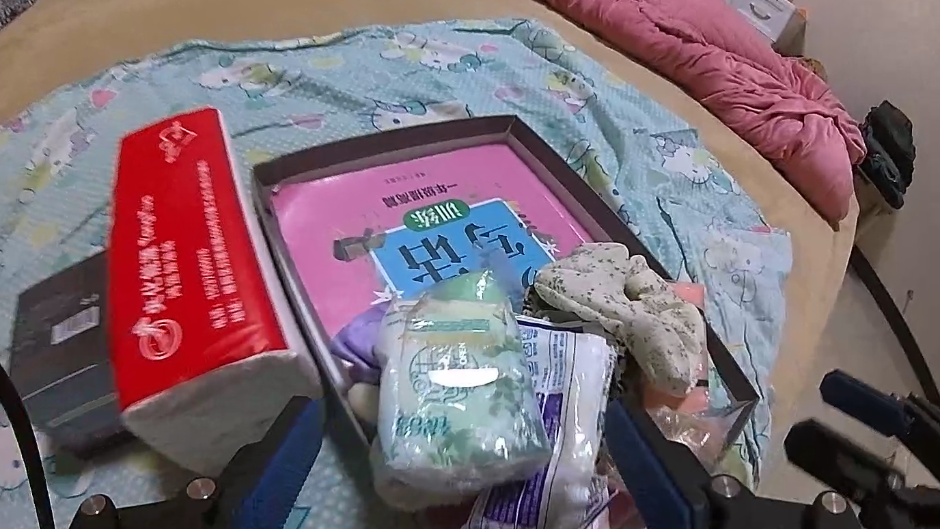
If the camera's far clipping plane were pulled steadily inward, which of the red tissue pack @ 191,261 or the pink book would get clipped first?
the pink book
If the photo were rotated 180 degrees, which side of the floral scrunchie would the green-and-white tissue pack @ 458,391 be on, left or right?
right
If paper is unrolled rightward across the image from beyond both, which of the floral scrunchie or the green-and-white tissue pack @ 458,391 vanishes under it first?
the green-and-white tissue pack
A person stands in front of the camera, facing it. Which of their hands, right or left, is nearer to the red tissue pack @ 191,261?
right
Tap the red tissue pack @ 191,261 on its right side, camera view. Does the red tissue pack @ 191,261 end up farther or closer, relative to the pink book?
farther
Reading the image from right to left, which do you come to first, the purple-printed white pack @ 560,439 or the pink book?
the purple-printed white pack
